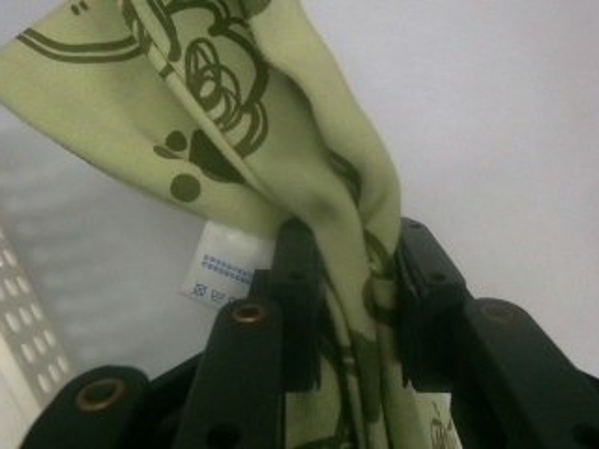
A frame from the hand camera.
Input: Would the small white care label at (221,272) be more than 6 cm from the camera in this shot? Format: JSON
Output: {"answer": true}
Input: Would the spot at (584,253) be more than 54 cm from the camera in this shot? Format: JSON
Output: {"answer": false}
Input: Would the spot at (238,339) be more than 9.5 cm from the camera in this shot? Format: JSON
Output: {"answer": false}
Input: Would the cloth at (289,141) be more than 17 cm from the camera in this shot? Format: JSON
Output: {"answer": false}
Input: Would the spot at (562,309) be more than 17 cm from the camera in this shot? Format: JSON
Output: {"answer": true}
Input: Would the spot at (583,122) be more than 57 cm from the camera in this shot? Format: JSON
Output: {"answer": false}
